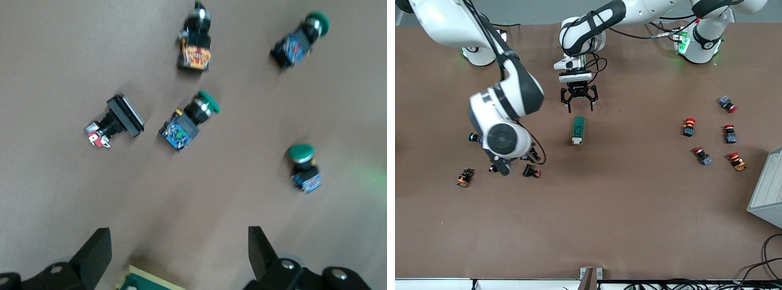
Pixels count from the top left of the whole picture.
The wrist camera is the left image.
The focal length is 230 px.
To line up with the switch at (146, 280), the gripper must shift left.
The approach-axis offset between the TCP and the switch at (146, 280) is 6 inches.
